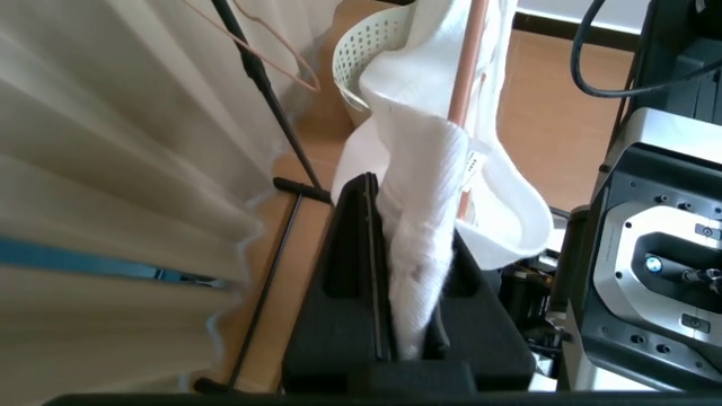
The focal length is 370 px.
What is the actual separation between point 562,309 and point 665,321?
10.8 centimetres

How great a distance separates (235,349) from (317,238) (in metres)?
0.48

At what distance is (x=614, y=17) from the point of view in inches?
49.32

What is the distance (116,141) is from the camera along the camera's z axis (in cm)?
65.8

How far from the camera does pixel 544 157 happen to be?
51.30 inches

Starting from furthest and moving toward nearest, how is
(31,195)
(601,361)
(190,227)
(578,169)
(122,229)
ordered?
1. (578,169)
2. (190,227)
3. (122,229)
4. (31,195)
5. (601,361)

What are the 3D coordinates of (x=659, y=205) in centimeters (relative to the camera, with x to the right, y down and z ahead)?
(37.6, 0.5, 44.9)

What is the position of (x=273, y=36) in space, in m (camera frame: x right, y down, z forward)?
(-0.245, -0.485, 1.067)

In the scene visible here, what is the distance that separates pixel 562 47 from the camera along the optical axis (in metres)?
1.41

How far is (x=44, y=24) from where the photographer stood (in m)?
0.48

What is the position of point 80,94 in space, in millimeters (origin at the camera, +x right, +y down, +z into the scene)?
(-432, -169, 566)

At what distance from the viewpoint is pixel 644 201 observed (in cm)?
45.0

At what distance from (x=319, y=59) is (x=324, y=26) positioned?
0.415ft

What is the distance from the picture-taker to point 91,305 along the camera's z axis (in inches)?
27.72

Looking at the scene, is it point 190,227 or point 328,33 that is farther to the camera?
point 328,33

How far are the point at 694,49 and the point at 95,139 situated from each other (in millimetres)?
901

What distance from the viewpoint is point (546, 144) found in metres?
1.31

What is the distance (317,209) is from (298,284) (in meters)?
0.29

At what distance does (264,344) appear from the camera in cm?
126.1

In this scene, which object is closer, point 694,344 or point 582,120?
point 694,344

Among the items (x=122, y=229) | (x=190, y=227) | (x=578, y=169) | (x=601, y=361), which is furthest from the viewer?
(x=578, y=169)

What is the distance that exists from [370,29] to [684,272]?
103.7 cm

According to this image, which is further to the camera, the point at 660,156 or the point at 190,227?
the point at 190,227
